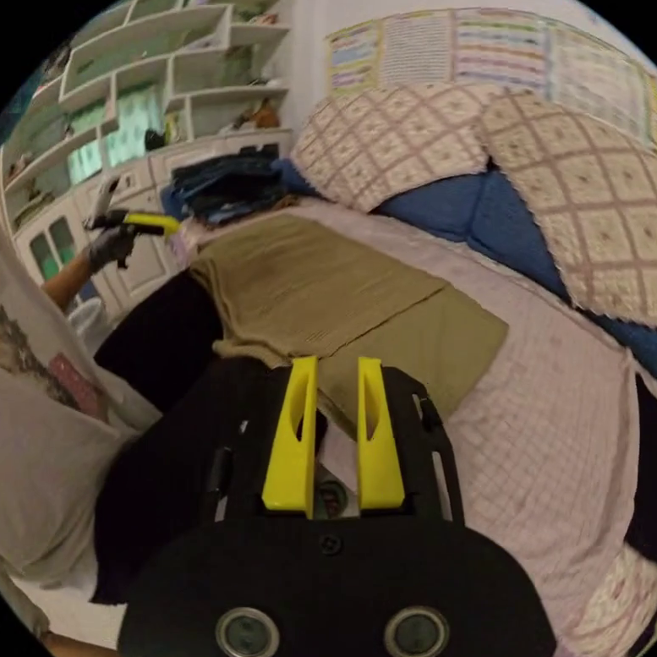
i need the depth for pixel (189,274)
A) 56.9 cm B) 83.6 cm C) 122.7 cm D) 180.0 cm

A

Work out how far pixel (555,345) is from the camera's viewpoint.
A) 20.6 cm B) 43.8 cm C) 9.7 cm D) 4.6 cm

B

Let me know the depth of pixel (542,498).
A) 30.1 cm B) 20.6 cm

B

